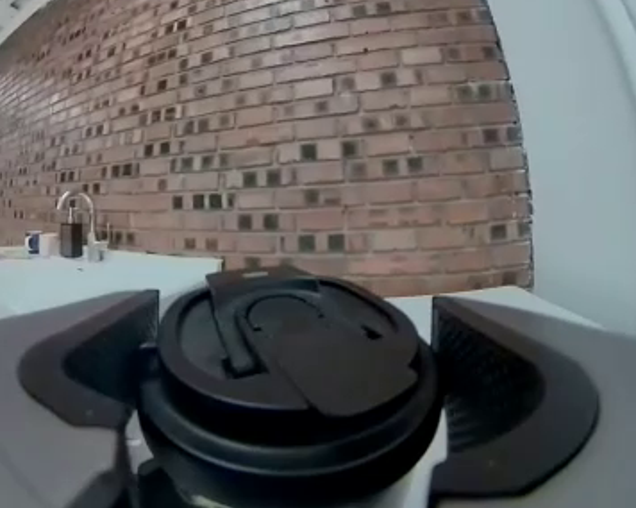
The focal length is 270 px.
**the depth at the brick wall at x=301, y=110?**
It's 65.2cm away.

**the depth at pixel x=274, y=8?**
It's 59.8cm away.

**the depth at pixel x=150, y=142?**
It's 75.1cm away.

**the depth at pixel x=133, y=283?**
It's 59.0cm away.

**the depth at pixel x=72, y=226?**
It's 78.0cm away.

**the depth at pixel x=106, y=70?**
It's 74.2cm away.

